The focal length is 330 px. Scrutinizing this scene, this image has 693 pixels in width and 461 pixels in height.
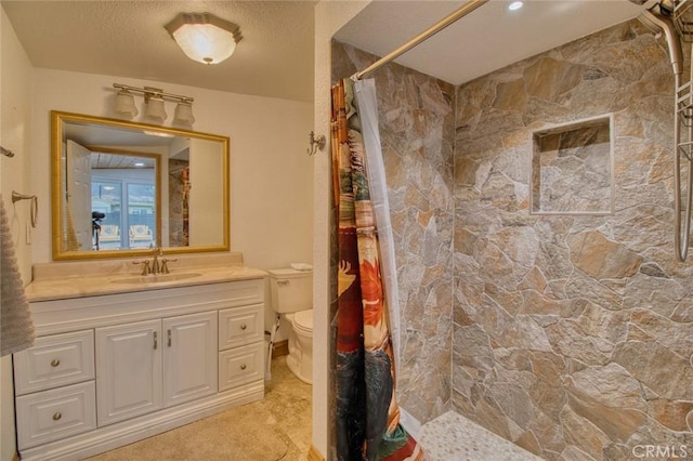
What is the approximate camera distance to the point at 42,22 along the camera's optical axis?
1617mm

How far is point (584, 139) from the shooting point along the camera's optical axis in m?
1.64

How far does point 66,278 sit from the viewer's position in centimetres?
210

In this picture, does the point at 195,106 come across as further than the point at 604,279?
Yes

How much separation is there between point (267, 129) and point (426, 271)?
1.85 meters

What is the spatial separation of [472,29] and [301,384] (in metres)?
2.50

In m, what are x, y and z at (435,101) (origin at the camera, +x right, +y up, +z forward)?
(0.53, 0.77, 1.96)

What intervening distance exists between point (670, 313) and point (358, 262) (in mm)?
1270

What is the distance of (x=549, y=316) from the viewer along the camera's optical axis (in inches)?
65.8

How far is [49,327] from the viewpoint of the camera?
65.2 inches

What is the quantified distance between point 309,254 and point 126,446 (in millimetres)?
1844

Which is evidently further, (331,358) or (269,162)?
(269,162)

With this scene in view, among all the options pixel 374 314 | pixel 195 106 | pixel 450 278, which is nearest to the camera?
pixel 374 314

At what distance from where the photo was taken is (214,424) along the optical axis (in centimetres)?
201

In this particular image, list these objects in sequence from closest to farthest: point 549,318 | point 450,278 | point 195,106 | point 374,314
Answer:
point 374,314, point 549,318, point 450,278, point 195,106

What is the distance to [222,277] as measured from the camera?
7.06 ft

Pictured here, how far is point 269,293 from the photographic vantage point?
286cm

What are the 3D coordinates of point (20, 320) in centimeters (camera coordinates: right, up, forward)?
(-106, -29, 106)

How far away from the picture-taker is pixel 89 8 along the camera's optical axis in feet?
5.01

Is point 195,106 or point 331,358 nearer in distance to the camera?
point 331,358

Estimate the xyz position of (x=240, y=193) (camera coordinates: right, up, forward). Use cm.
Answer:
(-89, 31, 276)

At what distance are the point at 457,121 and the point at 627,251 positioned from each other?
3.71 feet

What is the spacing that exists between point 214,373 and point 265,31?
6.76 feet
